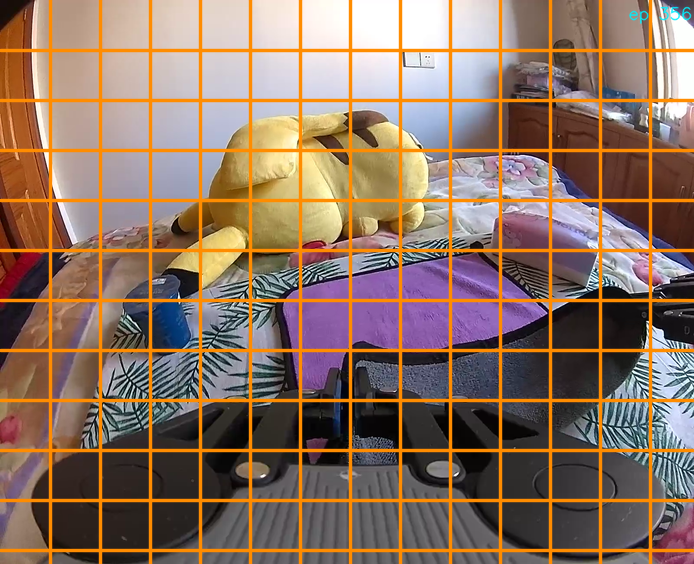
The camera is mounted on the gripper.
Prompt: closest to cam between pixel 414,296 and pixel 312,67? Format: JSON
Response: {"answer": "pixel 414,296"}

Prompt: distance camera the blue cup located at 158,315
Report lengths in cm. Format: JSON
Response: {"answer_cm": 26.3}

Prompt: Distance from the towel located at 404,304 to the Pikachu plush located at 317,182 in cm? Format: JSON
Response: {"answer_cm": 24.3}

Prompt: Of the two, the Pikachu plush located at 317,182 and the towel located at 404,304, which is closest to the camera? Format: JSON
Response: {"answer": "towel"}

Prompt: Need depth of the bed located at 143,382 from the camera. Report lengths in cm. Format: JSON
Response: {"answer_cm": 25.8}

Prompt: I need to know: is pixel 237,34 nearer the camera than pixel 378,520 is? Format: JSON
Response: {"answer": false}

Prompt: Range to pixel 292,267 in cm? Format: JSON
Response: {"answer_cm": 44.4}

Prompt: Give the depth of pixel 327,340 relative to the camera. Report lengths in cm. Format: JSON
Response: {"answer_cm": 29.1}

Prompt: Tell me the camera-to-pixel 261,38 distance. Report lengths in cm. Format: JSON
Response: {"answer_cm": 97.7}

